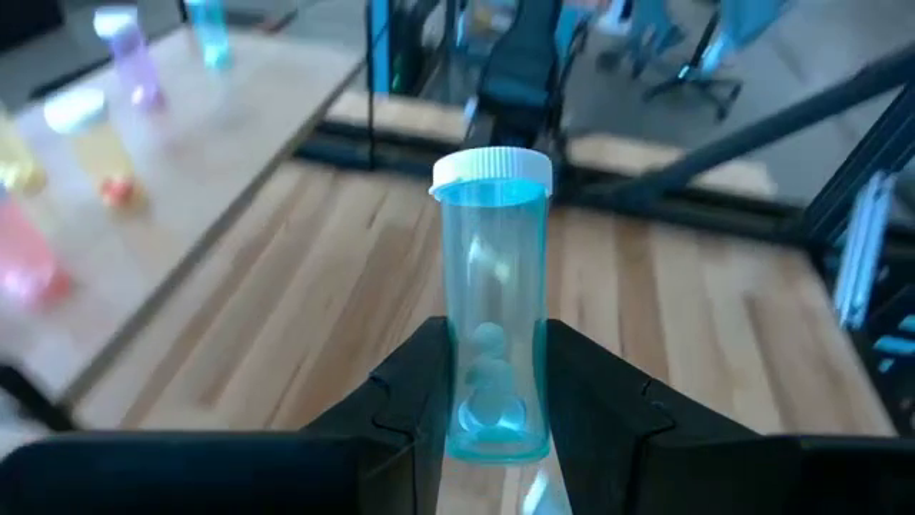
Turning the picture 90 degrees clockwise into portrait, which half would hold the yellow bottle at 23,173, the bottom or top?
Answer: top
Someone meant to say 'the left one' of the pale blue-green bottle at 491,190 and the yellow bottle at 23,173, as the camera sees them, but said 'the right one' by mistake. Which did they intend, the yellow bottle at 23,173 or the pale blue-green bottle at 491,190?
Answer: the yellow bottle
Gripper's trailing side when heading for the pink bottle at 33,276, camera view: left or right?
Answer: right
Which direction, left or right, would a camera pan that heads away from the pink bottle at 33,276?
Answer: right
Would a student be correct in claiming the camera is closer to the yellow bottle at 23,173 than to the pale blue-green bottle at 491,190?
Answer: no
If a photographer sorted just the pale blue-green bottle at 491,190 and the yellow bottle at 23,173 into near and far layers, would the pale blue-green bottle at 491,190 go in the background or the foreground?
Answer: the foreground
